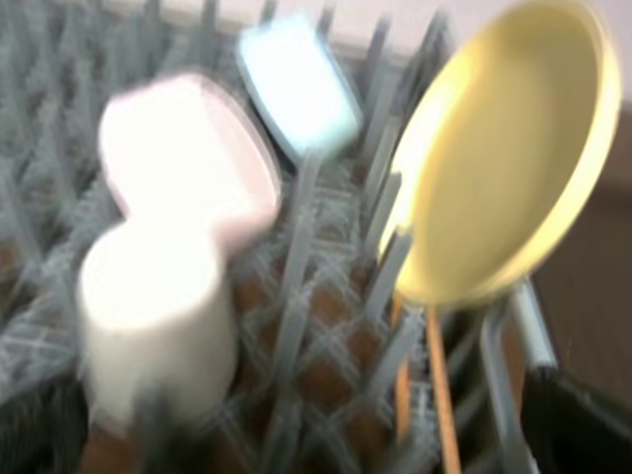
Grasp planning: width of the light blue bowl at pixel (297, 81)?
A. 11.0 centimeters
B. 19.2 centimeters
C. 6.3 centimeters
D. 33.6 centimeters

C

